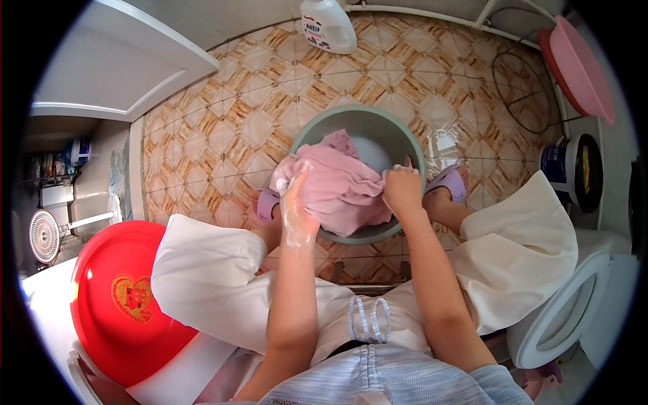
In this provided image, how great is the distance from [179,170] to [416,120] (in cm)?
93.0

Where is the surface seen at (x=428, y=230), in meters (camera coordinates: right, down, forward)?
(0.169, 0.036, 0.329)

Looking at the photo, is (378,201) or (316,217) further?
(378,201)

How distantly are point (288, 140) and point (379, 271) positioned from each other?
0.52 meters

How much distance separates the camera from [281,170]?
35.6 cm

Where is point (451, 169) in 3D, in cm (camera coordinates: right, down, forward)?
(37.0, -12.1, 54.6)

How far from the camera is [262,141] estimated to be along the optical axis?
2.109ft

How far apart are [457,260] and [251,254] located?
40.0cm

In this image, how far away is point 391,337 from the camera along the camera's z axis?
266mm

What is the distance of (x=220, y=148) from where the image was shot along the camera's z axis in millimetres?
674

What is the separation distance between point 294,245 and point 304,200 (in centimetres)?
7.5

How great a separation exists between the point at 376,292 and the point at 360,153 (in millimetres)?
407

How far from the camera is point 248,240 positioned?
39.2cm

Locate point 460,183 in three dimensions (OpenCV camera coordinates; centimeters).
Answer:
(38.6, -7.5, 52.3)

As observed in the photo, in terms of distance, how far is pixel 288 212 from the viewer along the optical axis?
31.6 cm

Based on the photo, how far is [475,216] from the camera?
35.9 cm

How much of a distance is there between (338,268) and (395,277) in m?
0.20

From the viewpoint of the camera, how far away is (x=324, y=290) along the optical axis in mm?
411

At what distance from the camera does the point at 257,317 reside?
316 millimetres
